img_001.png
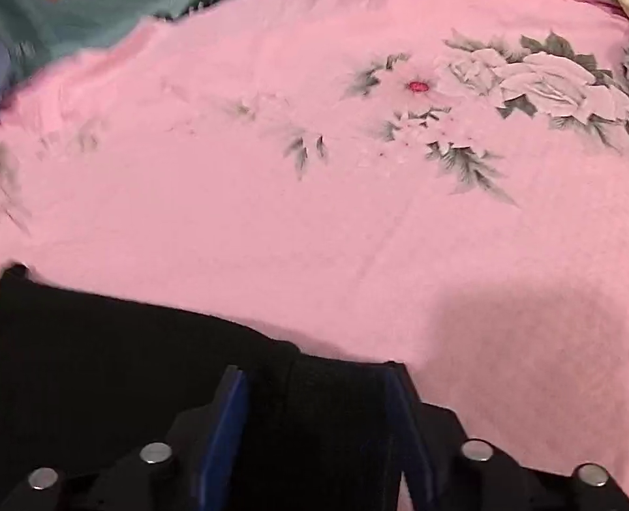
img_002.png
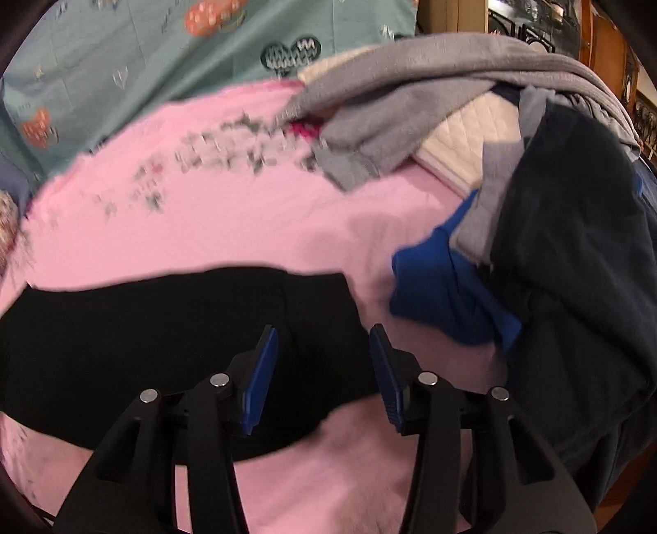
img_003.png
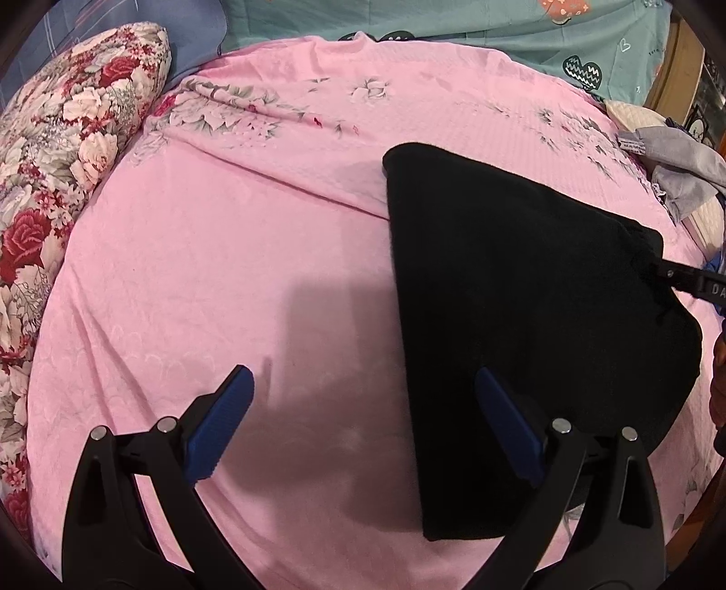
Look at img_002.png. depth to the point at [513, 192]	106 mm
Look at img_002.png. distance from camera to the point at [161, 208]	273 mm
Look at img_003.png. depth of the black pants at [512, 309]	137 mm
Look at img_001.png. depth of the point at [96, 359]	174 mm
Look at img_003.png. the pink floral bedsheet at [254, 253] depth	176 mm
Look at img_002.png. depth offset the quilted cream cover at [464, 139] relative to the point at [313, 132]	-118 mm
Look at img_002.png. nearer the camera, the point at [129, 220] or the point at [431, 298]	the point at [431, 298]
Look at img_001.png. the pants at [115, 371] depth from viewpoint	168 mm
